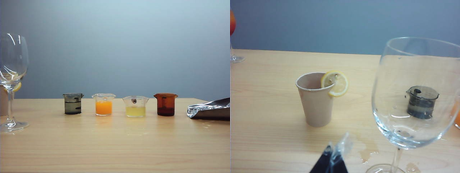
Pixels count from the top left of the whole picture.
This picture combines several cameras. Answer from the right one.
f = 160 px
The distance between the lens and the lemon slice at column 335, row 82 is 297 mm.
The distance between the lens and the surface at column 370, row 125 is 338 mm.
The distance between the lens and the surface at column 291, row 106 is 388 mm.
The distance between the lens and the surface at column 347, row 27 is 700 mm.
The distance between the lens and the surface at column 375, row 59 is 714 mm.
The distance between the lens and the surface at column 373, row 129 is 327 mm.
